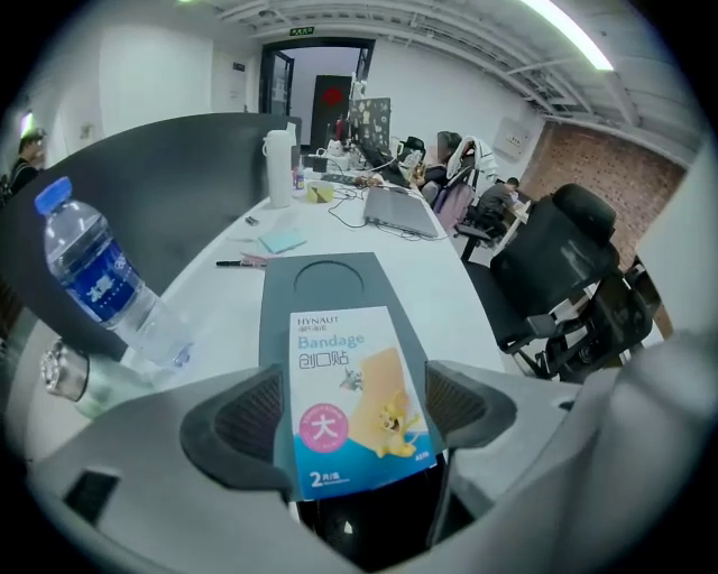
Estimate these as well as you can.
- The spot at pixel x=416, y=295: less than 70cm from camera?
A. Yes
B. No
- A
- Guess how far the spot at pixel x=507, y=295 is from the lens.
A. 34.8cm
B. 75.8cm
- B
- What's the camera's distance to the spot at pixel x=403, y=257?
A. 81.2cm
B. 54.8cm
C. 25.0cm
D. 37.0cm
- D
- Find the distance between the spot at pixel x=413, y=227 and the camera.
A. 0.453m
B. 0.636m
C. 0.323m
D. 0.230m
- A
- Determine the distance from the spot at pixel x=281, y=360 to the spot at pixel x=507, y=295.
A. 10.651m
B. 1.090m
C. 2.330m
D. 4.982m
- B
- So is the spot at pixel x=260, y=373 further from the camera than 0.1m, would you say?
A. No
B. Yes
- A
